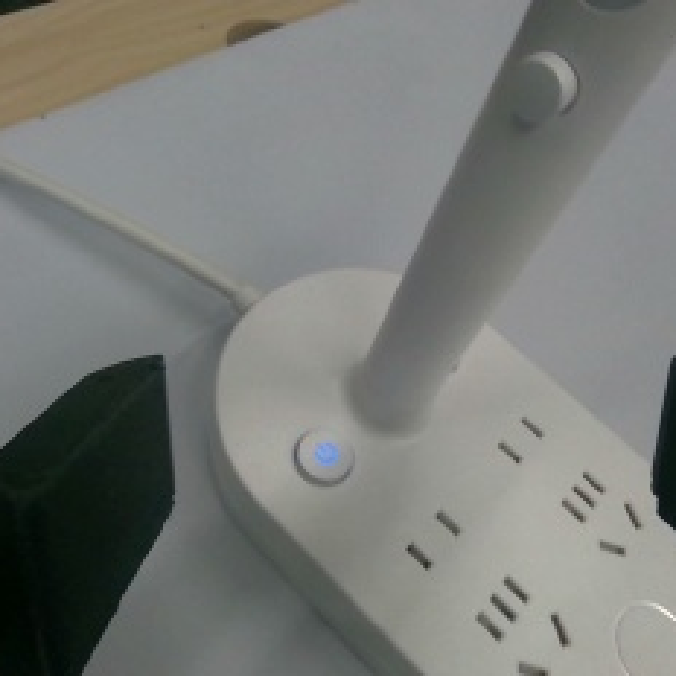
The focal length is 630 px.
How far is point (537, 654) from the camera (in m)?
0.157
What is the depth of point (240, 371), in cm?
18.1
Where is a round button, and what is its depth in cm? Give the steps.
Location: (321, 453)
Edges: (295, 457), (354, 457)
Apparent size = 354 - 295 = 59 px
Physical size ≈ 1.6 cm
Depth = focal length * physical size / apparent size = 630 * 1.6 / 59 = 17.1 cm
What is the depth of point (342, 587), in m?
0.156
